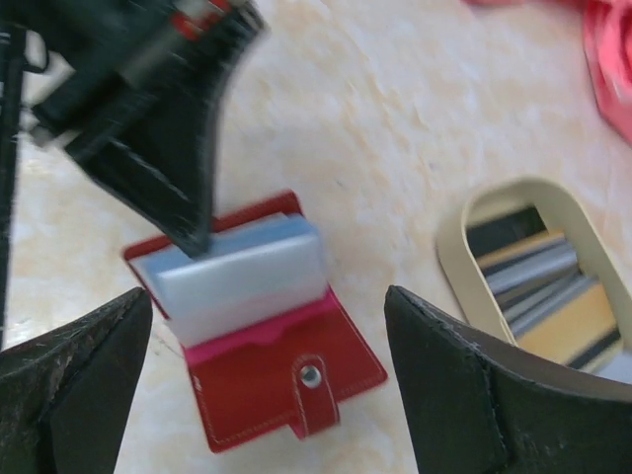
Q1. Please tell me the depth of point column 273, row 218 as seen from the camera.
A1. 9.2 inches.

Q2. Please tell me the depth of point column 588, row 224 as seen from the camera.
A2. 12.4 inches.

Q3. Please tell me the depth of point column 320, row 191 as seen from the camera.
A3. 12.7 inches.

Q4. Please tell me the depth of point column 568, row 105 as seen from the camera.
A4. 15.9 inches.

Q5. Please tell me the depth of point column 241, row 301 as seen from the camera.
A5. 9.1 inches.

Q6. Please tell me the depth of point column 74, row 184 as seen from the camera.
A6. 11.2 inches.

